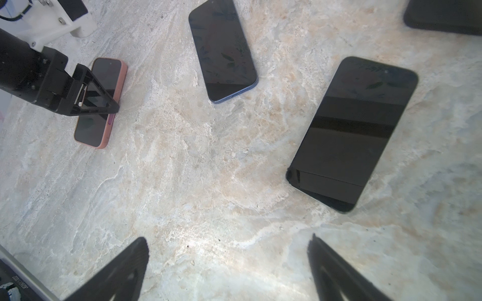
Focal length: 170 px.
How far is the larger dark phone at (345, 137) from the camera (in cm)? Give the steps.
Physical size: about 14.5 cm
Opposite edges: (315, 198), (383, 64)
Size in pixels = sqrt((383 - 315)^2 + (198 - 64)^2) = 150 px
Distance from the camera = focal length * physical size / size in pixels = 170 * 14.5 / 150 = 16.4 cm
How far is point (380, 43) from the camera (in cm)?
18.2
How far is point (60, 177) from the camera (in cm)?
32.2
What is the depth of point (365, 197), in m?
0.17
